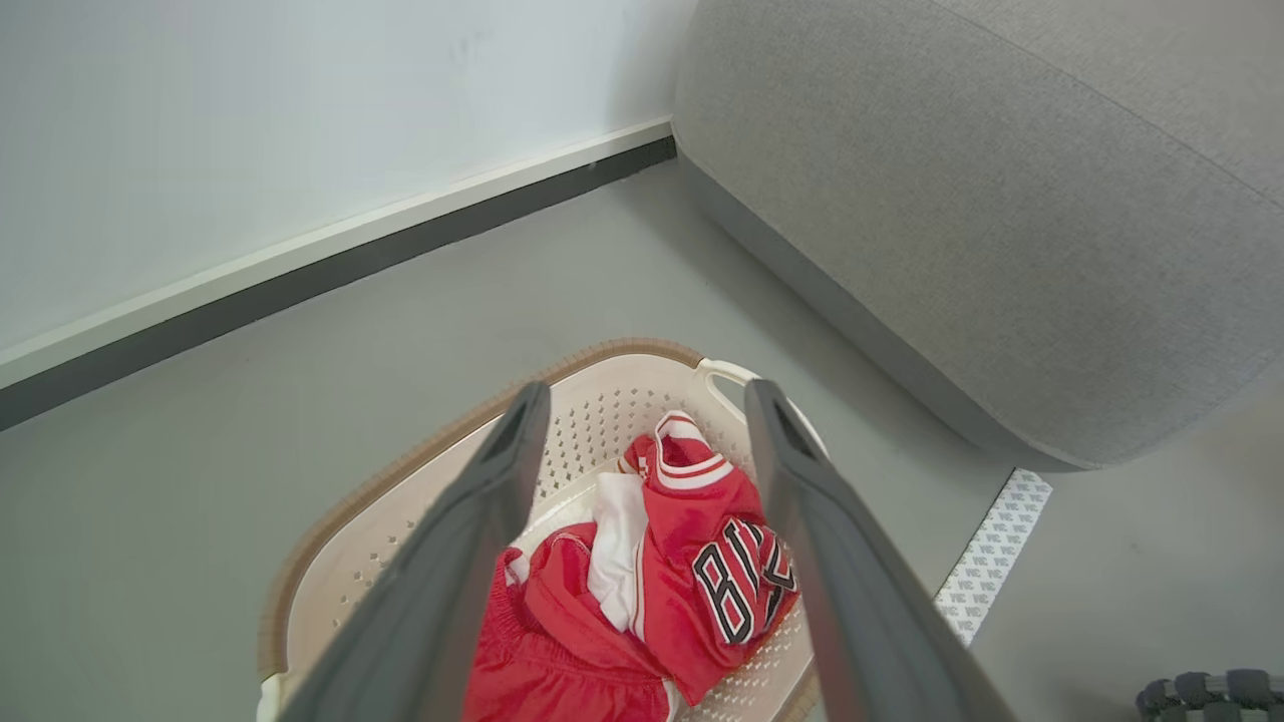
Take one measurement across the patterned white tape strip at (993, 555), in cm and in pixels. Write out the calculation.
Physical size ≈ 4.5 cm
Endpoints: (969, 542), (1013, 566)
Apparent size = √((1013 - 969)² + (566 - 542)²) = 50 px
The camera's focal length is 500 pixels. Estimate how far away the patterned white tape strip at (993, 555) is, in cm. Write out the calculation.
Distance from the camera = focal length · physical size / apparent size = 500 · 4.5 / 50 = 45.0 cm
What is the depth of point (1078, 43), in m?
0.304
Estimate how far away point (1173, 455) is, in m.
0.518
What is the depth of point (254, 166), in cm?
39.1
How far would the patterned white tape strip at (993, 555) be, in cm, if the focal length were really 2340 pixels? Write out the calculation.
Distance from the camera = focal length · physical size / apparent size = 2340 · 4.5 / 50 = 210.6 cm
